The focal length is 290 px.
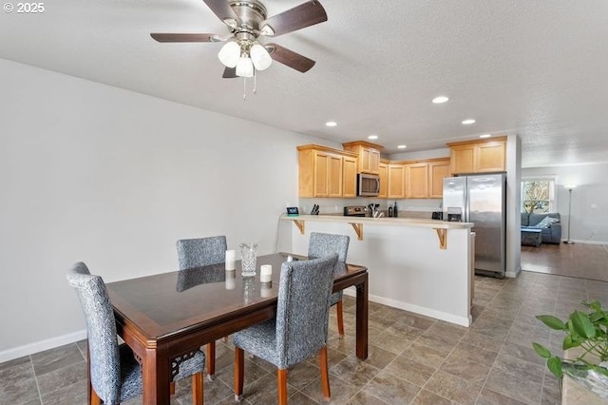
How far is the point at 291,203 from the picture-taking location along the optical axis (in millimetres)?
4707

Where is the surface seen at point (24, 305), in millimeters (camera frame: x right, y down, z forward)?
(-2359, 869, 2463)

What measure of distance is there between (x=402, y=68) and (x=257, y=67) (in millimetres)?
1321

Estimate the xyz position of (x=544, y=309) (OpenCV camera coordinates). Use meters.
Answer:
(2.85, 1.26, 3.46)

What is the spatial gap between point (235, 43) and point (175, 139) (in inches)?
79.1

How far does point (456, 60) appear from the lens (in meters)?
2.24

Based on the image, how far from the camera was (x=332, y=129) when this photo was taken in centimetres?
452

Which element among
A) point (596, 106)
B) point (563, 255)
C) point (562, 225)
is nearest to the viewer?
point (596, 106)

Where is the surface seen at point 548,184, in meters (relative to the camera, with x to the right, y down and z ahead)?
(7.63, -0.55, 9.12)

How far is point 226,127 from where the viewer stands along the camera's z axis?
12.5 feet

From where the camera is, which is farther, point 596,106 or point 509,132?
point 509,132

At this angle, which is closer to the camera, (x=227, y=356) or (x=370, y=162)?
(x=227, y=356)

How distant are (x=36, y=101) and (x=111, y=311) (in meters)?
2.26

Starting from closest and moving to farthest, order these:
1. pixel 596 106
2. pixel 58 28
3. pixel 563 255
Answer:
pixel 58 28 < pixel 596 106 < pixel 563 255

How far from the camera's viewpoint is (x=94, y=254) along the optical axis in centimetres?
278

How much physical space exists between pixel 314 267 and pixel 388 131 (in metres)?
3.50

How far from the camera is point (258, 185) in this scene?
4211 mm

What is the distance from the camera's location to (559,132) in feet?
14.9

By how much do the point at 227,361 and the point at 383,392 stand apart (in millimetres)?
1227

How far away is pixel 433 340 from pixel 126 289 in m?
2.58

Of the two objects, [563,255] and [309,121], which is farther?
[563,255]

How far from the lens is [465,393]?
6.50 ft

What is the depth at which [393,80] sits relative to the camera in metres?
2.64
